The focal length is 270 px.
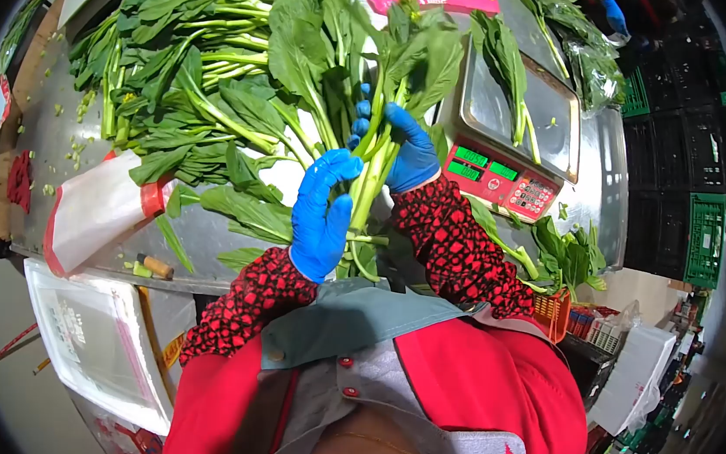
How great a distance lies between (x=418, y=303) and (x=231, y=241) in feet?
1.127

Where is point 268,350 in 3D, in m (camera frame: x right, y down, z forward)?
(-0.087, 0.115, 0.218)

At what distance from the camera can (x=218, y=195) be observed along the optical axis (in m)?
0.388

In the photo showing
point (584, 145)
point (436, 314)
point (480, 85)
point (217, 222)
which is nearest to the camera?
point (436, 314)

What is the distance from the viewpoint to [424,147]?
274 millimetres

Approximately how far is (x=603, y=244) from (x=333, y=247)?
2.806 feet

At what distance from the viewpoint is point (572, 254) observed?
48.0 centimetres

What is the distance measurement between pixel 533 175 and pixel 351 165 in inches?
14.92

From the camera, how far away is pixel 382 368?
20.1 cm

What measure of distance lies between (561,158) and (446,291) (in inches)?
14.55

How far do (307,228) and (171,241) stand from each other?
13.15 inches

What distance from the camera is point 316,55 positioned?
1.236 feet

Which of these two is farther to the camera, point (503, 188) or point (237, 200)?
point (503, 188)

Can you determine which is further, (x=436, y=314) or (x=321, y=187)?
(x=321, y=187)

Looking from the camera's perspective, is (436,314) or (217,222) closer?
(436,314)

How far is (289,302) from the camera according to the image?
295 millimetres

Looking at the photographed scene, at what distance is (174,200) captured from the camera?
0.401 meters

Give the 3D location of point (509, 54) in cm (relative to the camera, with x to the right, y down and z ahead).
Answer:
(25.3, -29.5, 33.7)

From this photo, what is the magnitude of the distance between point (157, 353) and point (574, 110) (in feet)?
3.589

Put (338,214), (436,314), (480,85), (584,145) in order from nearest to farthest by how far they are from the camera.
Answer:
(436,314) → (338,214) → (480,85) → (584,145)

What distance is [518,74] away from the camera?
0.351m

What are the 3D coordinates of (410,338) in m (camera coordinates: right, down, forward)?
(0.042, 0.097, 0.217)

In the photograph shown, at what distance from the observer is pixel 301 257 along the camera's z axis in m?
0.285
